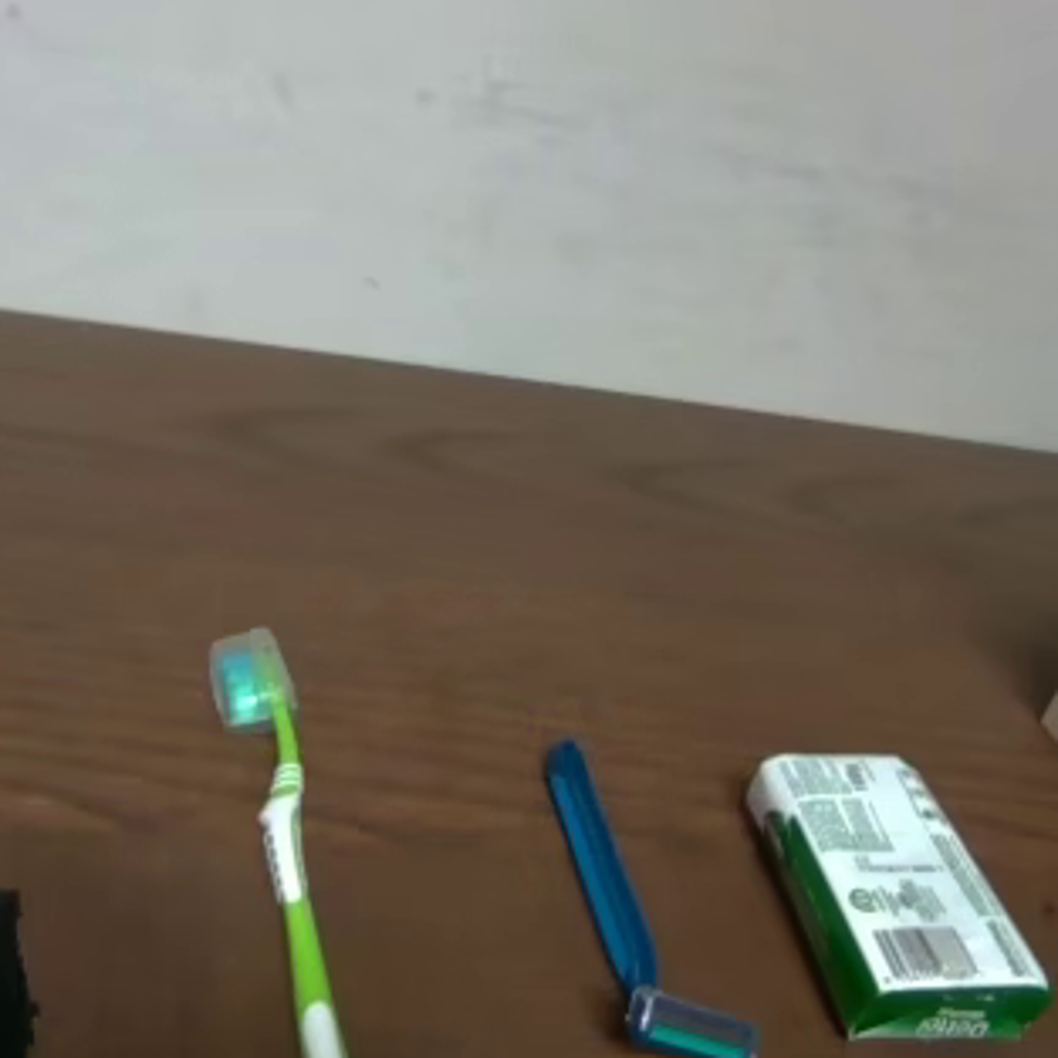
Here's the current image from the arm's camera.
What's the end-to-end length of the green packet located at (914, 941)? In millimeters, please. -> around 84 mm
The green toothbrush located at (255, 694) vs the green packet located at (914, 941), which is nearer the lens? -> Closer: the green packet
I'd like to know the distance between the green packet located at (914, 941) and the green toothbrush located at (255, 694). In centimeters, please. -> Approximately 20.5 cm.
